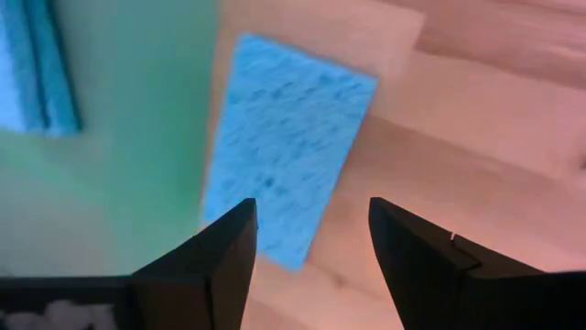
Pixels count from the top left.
offset from gripper axis to the light-blue sponge seen at (299, 99)	Left 7 millimeters, then up 34 millimeters
axial distance tip to the light-blue sponge seen at (299, 99)	45 millimeters
